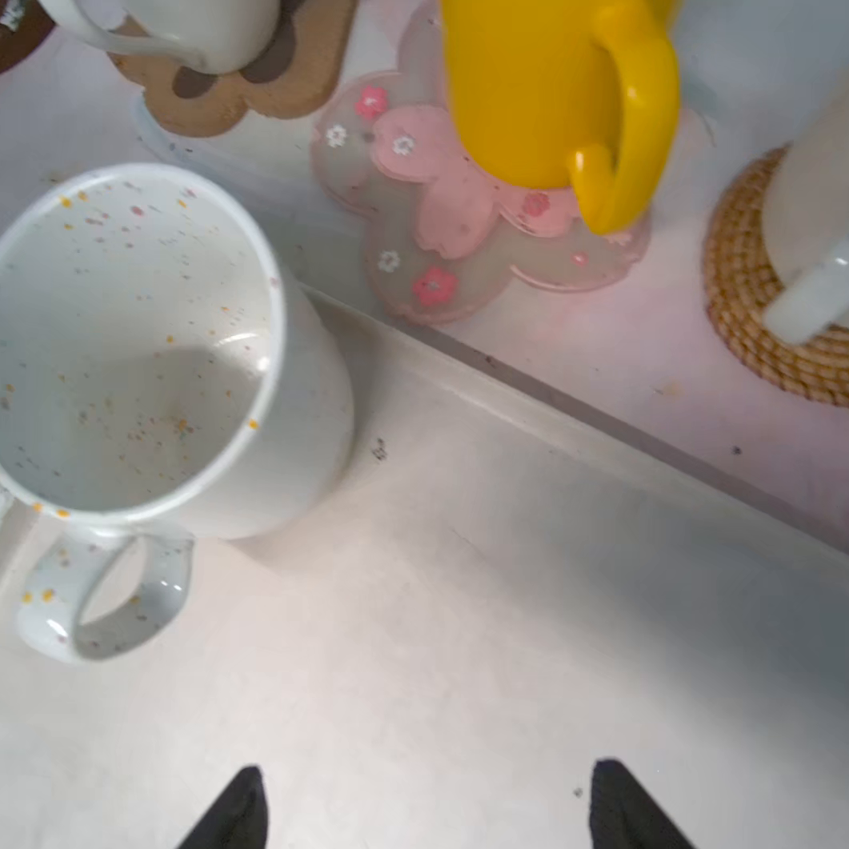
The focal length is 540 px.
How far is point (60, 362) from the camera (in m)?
0.164
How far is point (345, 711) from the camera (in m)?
0.210
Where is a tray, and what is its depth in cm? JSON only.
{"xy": [524, 609], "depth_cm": 20.9}
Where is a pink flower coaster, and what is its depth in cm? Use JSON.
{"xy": [460, 229], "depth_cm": 23.7}
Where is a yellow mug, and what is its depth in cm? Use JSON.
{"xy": [562, 58], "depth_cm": 15.9}
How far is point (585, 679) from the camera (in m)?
0.202
